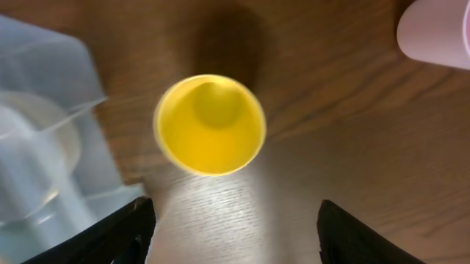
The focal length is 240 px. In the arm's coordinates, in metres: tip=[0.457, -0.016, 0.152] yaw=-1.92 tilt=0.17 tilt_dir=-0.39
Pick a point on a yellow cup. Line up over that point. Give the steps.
Yellow cup: at (209, 124)
Going straight down, the gripper lands at: (232, 128)
Offset right in the picture ~ -0.024 m
Offset up in the picture ~ 0.001 m
Picture right, in the arm's axes = (cos(yaw), sin(yaw)) = (cos(-1.92), sin(-1.92)) = (-0.342, -0.940)
Picture up, in the arm's axes = (-sin(yaw), cos(yaw)) = (0.940, -0.342)
Move = offset right * picture right + offset up * picture up = -0.024 * (-0.342, -0.940) + 0.001 * (0.940, -0.342) = (0.009, 0.022) m
New position = tip + move = (0.457, -0.016) + (0.009, 0.022) = (0.466, 0.006) m
Length of the move = sqrt(0.009**2 + 0.022**2) = 0.024 m
Lined up before the move (within 0.02 m)? 0.024 >= 0.02, so no
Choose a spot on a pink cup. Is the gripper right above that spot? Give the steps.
Pink cup: at (437, 33)
Going straight down, the gripper lands at: (232, 128)
Offset right in the picture ~ 0.149 m
Offset up in the picture ~ 0.084 m
Picture right, in the arm's axes = (cos(yaw), sin(yaw)) = (cos(-1.92), sin(-1.92)) = (-0.342, -0.940)
Picture up, in the arm's axes = (-sin(yaw), cos(yaw)) = (0.940, -0.342)
Move = offset right * picture right + offset up * picture up = 0.149 * (-0.342, -0.940) + 0.084 * (0.940, -0.342) = (0.028, -0.169) m
New position = tip + move = (0.457, -0.016) + (0.028, -0.169) = (0.485, -0.185) m
Length of the move = sqrt(0.028**2 + (-0.169)**2) = 0.171 m
Lined up (within 0.02 m)? 0.171 >= 0.02, so no
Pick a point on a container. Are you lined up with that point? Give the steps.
Container: at (44, 88)
Going straight down, the gripper lands at: (232, 128)
Offset right in the picture ~ -0.192 m
Offset up in the picture ~ 0.037 m
Picture right, in the arm's axes = (cos(yaw), sin(yaw)) = (cos(-1.92), sin(-1.92)) = (-0.342, -0.940)
Picture up, in the arm's axes = (-sin(yaw), cos(yaw)) = (0.940, -0.342)
Move = offset right * picture right + offset up * picture up = -0.192 * (-0.342, -0.940) + 0.037 * (0.940, -0.342) = (0.100, 0.168) m
New position = tip + move = (0.457, -0.016) + (0.100, 0.168) = (0.557, 0.152) m
Length of the move = sqrt(0.100**2 + 0.168**2) = 0.196 m
Lined up (within 0.02 m)? 0.196 >= 0.02, so no
